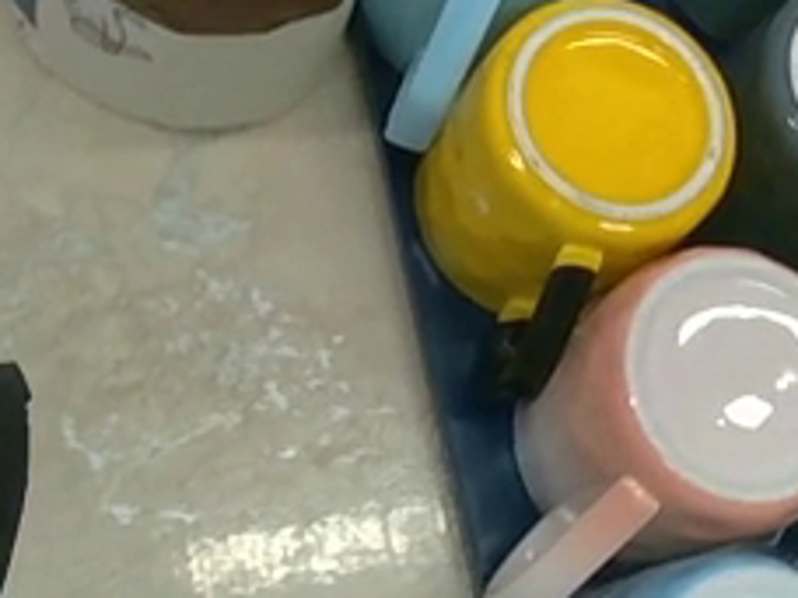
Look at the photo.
- A puck slides from the yellow mug horizontally toward the left border of the image. Will it go over the image's central vertical line?
- yes
- Should the operator aim the camera further right or left to push the yellow mug out of the frame sooner?
- left
